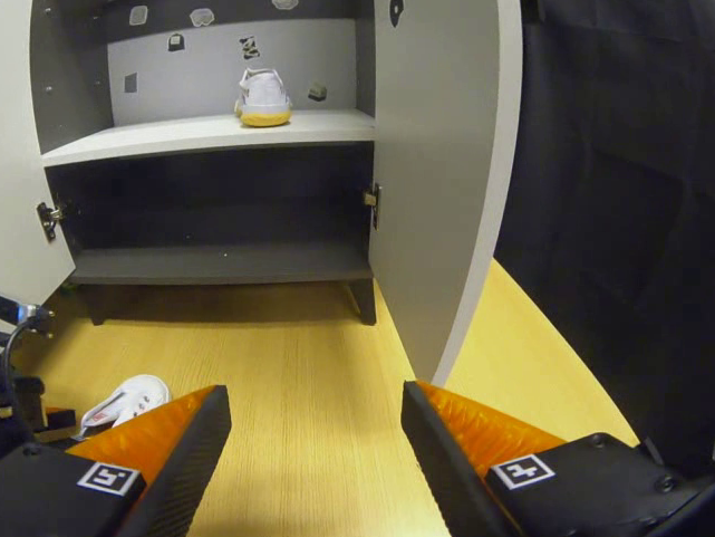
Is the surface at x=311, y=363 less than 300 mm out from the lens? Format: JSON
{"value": false}

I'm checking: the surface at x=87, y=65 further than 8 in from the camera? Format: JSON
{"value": true}

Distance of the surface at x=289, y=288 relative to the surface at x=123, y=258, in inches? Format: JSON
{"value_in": 11.7}

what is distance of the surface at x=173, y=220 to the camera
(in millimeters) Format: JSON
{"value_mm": 585}

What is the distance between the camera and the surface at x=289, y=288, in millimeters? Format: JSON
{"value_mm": 637}

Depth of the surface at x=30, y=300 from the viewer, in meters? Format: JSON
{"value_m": 0.309}

